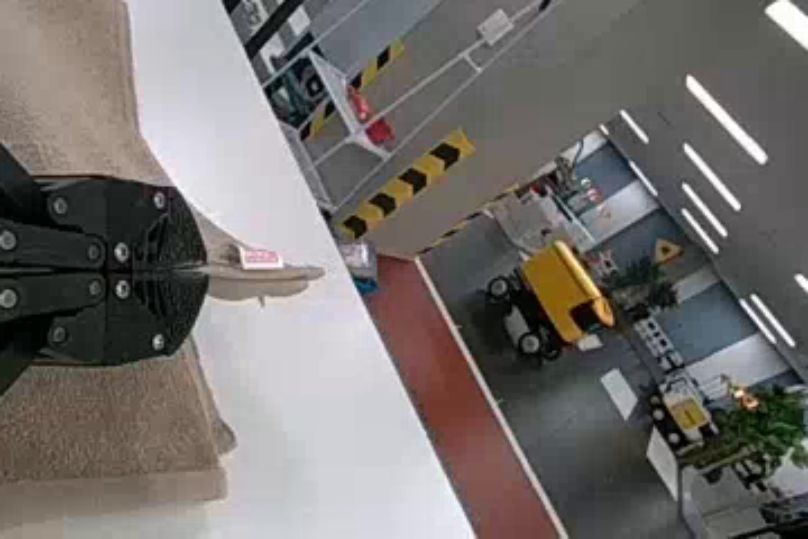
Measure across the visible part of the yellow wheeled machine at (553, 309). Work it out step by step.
True span ≈ 74.0 cm
Edge pixels: (526, 261), (573, 343)
Apparent span = √((573 - 526)² + (343 - 261)²) = 95 px
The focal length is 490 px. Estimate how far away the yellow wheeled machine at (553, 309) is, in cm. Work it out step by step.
Distance from the camera = focal length · true span / apparent span = 490 · 74.0 / 95 = 381.7 cm
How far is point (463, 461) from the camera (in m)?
2.249
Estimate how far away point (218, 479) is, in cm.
26.6
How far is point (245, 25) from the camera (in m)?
3.219
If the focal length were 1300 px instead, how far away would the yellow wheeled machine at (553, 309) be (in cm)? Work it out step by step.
Distance from the camera = focal length · true span / apparent span = 1300 · 74.0 / 95 = 1012.6 cm
